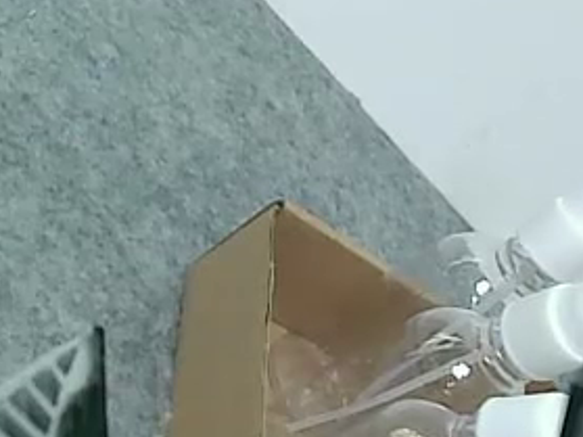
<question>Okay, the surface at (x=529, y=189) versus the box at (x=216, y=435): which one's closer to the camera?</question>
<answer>The box at (x=216, y=435)</answer>
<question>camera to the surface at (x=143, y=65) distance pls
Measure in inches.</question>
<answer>16.1 inches</answer>
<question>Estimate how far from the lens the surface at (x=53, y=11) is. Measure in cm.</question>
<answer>38.6 centimetres</answer>
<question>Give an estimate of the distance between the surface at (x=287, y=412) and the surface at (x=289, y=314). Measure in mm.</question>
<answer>48 millimetres</answer>
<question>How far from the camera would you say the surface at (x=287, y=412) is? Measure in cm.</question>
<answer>36.3 centimetres</answer>
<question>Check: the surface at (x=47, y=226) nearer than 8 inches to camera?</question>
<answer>No</answer>
